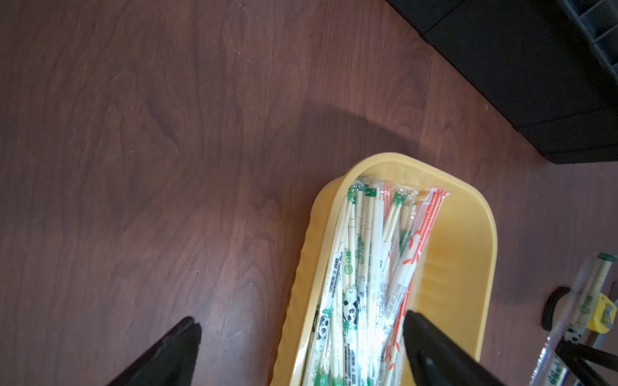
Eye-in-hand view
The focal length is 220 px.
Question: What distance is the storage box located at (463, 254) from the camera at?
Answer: Depth: 20.7 cm.

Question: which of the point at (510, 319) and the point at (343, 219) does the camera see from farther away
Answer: The point at (510, 319) lies farther out.

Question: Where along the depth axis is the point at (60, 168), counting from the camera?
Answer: 13.8 cm or so.

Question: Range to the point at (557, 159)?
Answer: That's 31.0 cm.

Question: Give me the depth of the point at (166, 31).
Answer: 15.8 cm.

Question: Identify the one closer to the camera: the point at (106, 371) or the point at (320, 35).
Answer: That would be the point at (106, 371).

